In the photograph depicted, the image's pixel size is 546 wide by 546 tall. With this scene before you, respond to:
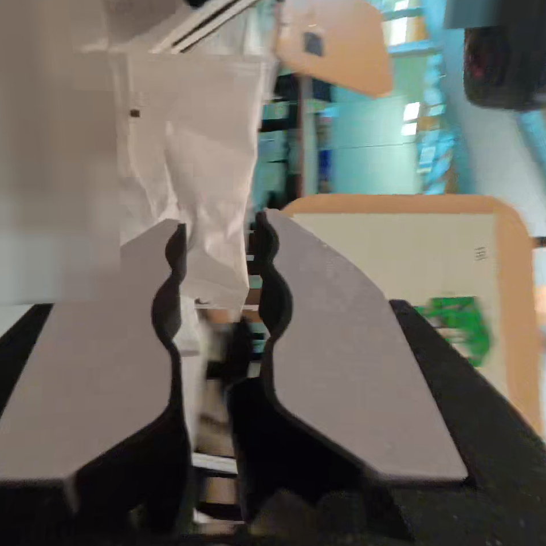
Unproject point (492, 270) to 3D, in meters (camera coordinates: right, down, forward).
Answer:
(0.184, -0.005, 0.418)

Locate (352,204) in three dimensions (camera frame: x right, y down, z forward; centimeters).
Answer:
(6.5, -6.1, 40.2)

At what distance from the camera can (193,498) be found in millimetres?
455

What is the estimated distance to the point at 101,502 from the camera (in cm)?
6.1

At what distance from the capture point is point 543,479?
2.69 inches

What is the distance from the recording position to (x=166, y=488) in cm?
38.8

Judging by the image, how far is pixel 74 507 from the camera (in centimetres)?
6.0

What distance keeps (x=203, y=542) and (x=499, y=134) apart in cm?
561.5

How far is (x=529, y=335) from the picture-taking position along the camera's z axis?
42.1 centimetres

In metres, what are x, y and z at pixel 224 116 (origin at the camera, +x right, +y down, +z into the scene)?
(-0.018, -0.055, 0.157)

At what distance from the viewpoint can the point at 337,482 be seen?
0.07m

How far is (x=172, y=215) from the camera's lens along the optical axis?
15.7cm

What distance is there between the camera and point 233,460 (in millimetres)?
431
